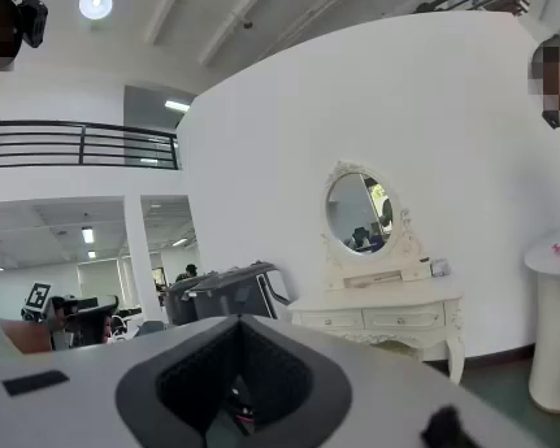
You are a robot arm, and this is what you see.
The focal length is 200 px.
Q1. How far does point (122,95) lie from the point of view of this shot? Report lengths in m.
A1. about 2.62 meters

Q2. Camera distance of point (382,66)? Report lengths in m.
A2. about 1.12 meters

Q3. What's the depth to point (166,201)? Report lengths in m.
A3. about 2.98 meters

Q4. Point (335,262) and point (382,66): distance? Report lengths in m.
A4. about 1.47 meters

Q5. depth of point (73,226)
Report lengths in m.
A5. about 2.41 meters

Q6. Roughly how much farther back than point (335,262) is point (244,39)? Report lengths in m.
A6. about 2.35 meters

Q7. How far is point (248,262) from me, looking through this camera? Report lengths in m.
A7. about 2.07 meters

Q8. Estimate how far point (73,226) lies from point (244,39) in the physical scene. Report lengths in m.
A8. about 5.91 meters

